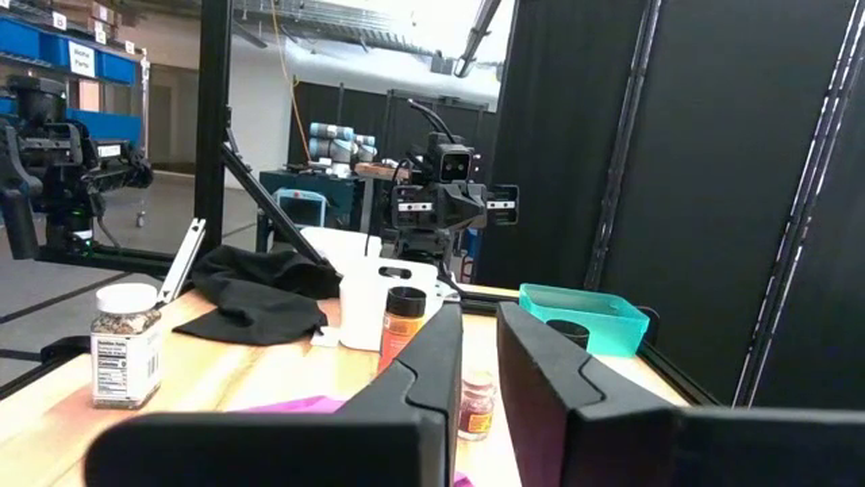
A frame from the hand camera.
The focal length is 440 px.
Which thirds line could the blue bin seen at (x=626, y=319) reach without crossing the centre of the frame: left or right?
right
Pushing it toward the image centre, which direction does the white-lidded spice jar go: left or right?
right
